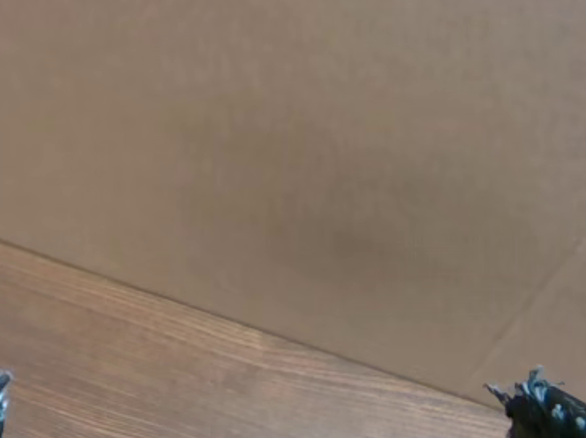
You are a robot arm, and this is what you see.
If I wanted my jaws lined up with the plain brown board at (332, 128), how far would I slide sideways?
right by 52 mm
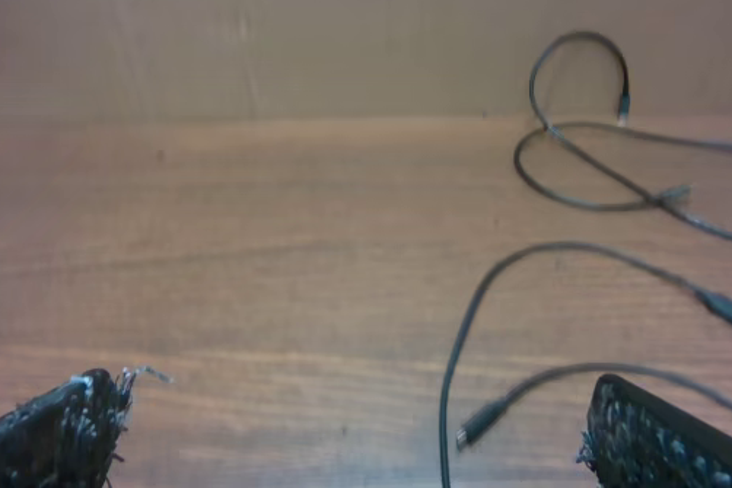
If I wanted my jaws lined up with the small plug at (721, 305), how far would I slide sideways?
right by 249 mm
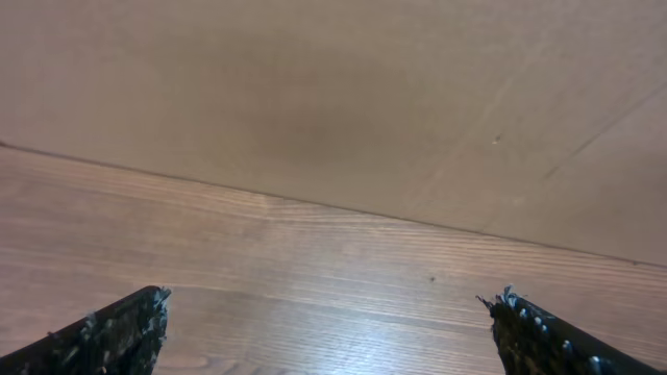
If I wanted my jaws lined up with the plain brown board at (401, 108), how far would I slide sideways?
right by 76 mm
